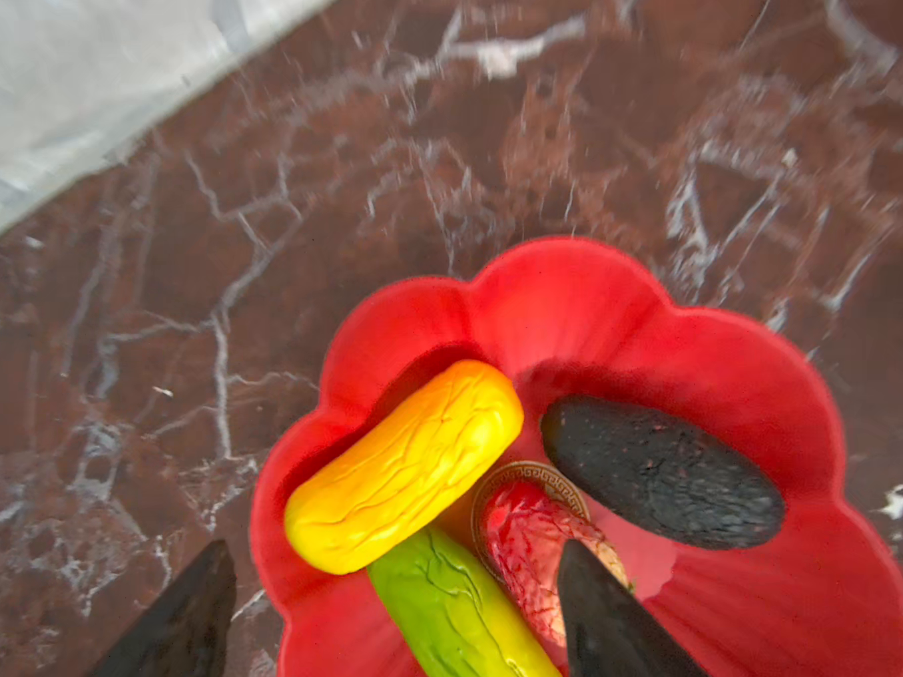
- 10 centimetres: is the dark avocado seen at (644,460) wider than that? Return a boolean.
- false
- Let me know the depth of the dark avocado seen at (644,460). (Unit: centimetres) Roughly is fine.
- approximately 19 centimetres
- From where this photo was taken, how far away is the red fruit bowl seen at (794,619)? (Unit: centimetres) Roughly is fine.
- approximately 19 centimetres
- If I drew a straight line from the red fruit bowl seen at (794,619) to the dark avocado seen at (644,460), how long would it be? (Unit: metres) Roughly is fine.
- approximately 0.09 metres
